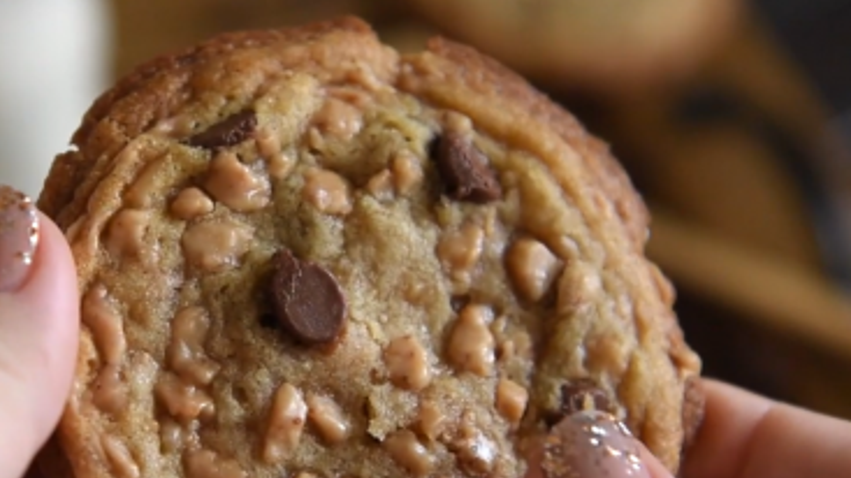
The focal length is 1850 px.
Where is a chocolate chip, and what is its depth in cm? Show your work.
Pixel: (307, 300)
Edges: (277, 254), (332, 337)
Size in the image = √((332 - 277)² + (337 - 254)²) = 100 px
Actual size ≈ 1.3 cm
Distance = focal length · actual size / size in the image = 1850 · 1.3 / 100 = 24.1 cm
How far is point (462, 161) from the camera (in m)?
0.249
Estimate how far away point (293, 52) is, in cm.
25.6
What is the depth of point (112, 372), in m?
0.236
